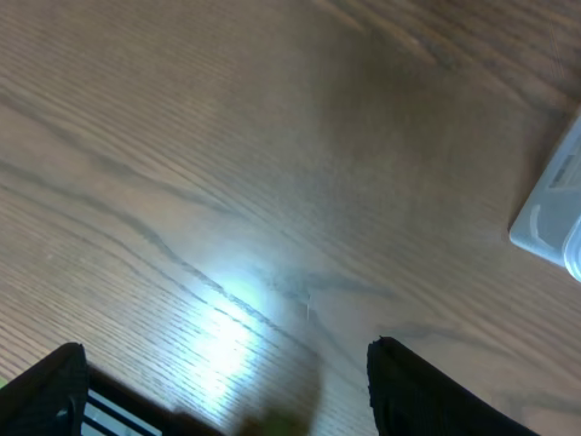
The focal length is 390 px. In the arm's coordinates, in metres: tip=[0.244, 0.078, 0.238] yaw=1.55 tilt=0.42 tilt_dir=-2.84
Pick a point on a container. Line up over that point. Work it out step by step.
Container: at (569, 228)
Going straight down, the gripper lands at: (282, 242)
Offset right in the image ≈ 0.171 m
Offset up in the image ≈ 0.024 m
Image right, in the arm's axes = (cos(yaw), sin(yaw)) = (cos(1.55), sin(1.55)) = (0.021, 1.000)
Image up, in the arm's axes = (-sin(yaw), cos(yaw)) = (-1.000, 0.021)
Move = offset right × image right + offset up × image up = 0.171 × (0.021, 1.000) + 0.024 × (-1.000, 0.021) = (-0.020, 0.172) m
New position = tip + move = (0.244, 0.078) + (-0.020, 0.172) = (0.224, 0.250) m
Length of the move = √((-0.020)² + 0.172²) = 0.173 m
Lined up before moving (within 0.02 m)? 0.173 ≥ 0.02, so no
